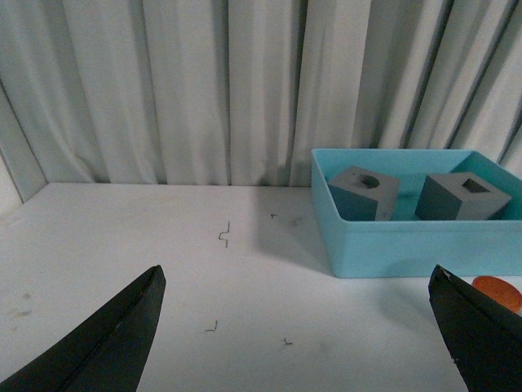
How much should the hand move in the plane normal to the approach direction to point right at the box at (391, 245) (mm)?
Right: 161 mm / down: 192 mm
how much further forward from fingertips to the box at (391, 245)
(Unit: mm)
Roughly 259 mm
